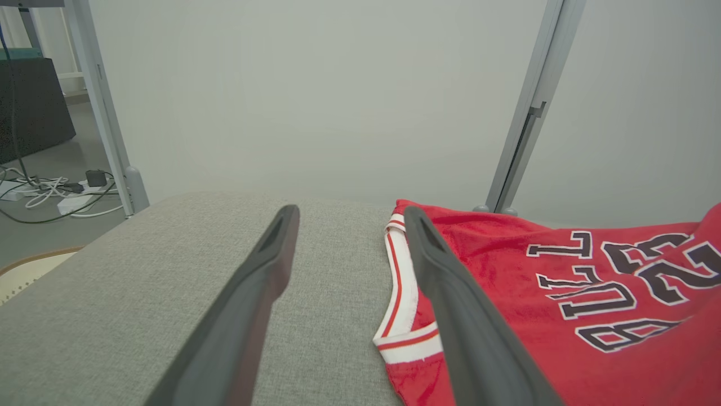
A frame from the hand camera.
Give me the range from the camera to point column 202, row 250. Around 29.4 cm.
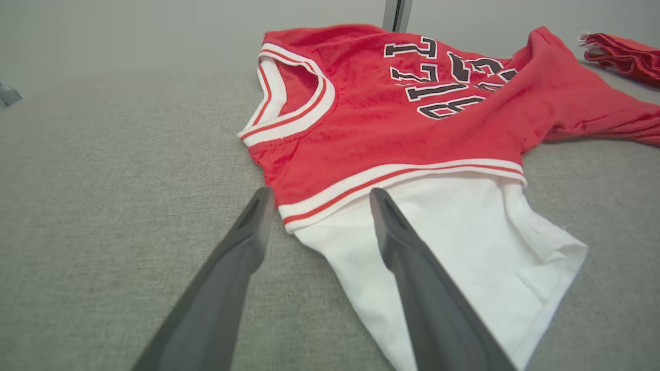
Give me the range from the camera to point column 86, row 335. Around 11.1 cm.
